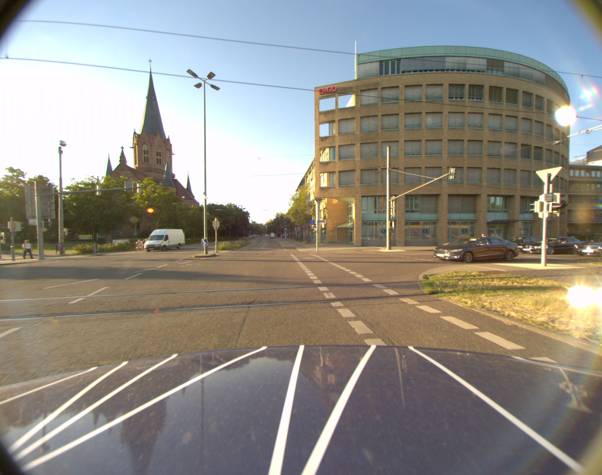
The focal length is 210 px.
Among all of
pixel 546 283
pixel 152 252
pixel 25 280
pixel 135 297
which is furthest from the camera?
pixel 152 252

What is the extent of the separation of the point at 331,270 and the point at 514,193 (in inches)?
1357

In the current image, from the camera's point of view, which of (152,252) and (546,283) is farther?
(152,252)

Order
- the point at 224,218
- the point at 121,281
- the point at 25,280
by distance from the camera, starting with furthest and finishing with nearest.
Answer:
the point at 224,218, the point at 25,280, the point at 121,281

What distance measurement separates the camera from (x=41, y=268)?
12220mm

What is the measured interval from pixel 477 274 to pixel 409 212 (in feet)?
84.1

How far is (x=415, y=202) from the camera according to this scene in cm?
2807

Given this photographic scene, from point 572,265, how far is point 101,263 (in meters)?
27.4

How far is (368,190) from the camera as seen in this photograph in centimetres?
2795

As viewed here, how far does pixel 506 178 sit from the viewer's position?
2854 cm

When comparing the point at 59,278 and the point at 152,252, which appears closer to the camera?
the point at 59,278

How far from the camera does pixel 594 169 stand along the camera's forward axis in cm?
4718

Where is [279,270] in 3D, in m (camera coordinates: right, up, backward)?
(-1.12, -1.53, -10.58)

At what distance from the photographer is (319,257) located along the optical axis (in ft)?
51.1

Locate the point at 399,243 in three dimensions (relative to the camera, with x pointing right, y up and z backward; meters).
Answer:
(12.77, -0.52, -27.65)

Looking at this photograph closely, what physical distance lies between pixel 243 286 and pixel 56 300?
4.93m

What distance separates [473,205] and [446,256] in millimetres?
21792

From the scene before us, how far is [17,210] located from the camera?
4374 cm

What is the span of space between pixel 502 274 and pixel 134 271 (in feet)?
53.6

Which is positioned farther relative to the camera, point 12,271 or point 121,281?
point 12,271

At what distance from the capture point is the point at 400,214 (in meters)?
27.5

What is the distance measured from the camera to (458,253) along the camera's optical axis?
1200 cm

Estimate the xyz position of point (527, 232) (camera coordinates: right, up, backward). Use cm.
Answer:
(3293, 102, -3089)
